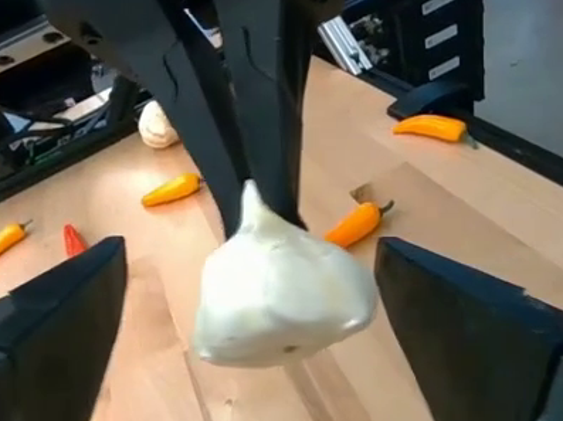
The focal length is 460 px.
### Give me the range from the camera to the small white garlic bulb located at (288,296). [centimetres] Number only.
8.2

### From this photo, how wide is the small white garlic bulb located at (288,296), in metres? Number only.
0.028

